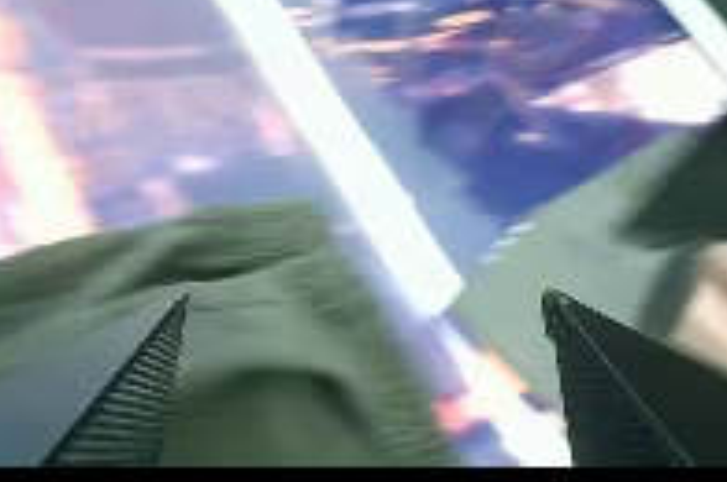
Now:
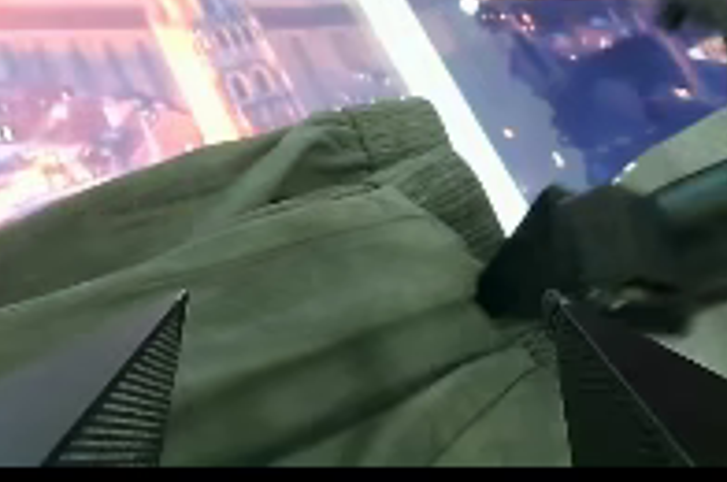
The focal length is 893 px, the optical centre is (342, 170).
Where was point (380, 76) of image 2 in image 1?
[237, 132]
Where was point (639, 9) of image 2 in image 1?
[502, 66]
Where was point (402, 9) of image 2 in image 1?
[261, 66]
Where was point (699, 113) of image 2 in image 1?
[561, 165]
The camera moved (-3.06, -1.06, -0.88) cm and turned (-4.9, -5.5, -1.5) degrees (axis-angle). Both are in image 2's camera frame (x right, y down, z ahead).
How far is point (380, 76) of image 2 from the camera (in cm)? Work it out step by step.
Same point in image 1: (237, 132)
Lens distortion: small
Corrected for the turn = (237, 132) rotated by (4.9, 5.5, 1.5) degrees = (325, 54)
Parallax in x = 325 - 380 = -55 px
Pixels from centre = 325 - 342 = -17 px
Depth = (focal length * move right - pixels from centre * move ahead) / parallax = (893 * (-3.06) - (-17) * (-0.88)) / (-55) = (-2732.58 - 14.96) / (-55) = -2747.54 / (-55) = 50.0 cm
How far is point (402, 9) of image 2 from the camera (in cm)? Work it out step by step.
Same point in image 1: (261, 66)
Lens distortion: small
Corrected for the turn = (261, 66) rotated by (4.9, 5.5, 1.5) degrees = (350, -13)
Parallax in x = 350 - 402 = -52 px
Pixels from centre = 350 - 342 = 8 px
Depth = (focal length * move right - pixels from centre * move ahead) / parallax = (893 * (-3.06) - 8 * (-0.88)) / (-52) = (-2732.58 - (-7.04)) / (-52) = -2725.54 / (-52) = 52.4 cm
